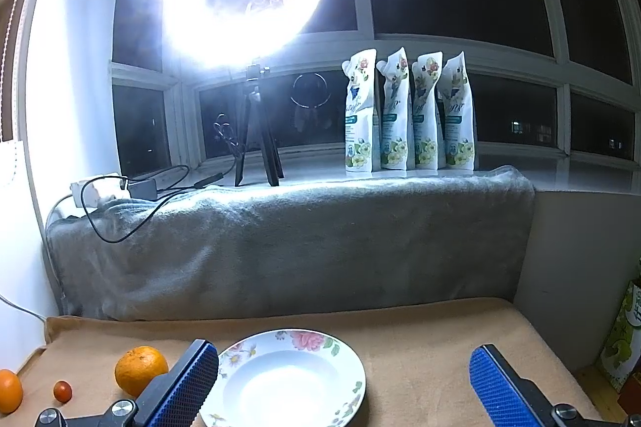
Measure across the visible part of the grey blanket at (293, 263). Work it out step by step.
True size ≈ 17.5 cm
Opposite edges: (289, 185), (297, 313)
Size in the image = √((297 - 289)² + (313 - 185)²) = 128 px
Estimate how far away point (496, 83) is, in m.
0.954
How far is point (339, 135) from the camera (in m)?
1.094
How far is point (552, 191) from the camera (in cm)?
36.5
